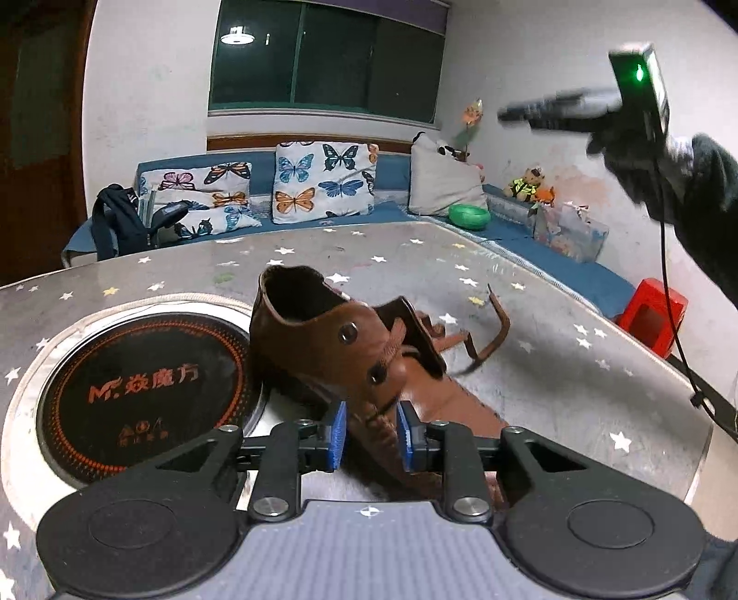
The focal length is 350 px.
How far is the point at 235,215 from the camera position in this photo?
1.586 meters

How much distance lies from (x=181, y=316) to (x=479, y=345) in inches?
13.14

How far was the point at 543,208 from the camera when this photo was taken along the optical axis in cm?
181.9

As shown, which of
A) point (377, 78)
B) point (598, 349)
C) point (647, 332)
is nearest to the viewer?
point (598, 349)

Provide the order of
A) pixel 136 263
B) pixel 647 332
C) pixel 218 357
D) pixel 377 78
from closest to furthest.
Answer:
pixel 218 357, pixel 136 263, pixel 647 332, pixel 377 78

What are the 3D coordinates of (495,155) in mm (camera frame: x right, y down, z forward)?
(995, -1354, 2374)

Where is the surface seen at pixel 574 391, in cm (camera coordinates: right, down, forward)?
(21.0, 6.8, 30.3)

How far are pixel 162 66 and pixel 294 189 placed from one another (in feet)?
3.786

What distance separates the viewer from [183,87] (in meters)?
1.374

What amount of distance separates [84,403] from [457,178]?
7.970ft

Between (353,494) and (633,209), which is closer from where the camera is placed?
(353,494)

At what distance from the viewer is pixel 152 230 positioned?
3.498 ft

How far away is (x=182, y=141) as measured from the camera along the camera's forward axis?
5.110ft

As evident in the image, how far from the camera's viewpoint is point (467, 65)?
2.316m

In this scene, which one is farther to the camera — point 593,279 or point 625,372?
point 593,279

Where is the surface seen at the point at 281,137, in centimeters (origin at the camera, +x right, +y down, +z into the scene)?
(-62.5, -131.6, 208.9)

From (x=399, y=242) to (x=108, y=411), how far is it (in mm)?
537

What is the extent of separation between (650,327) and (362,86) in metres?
2.840

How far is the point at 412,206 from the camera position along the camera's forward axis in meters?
2.169

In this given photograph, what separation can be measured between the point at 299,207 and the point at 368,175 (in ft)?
1.595

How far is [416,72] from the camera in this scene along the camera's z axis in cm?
256.0

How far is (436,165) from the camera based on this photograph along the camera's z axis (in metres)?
2.161

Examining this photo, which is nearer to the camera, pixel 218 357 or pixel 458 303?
pixel 218 357
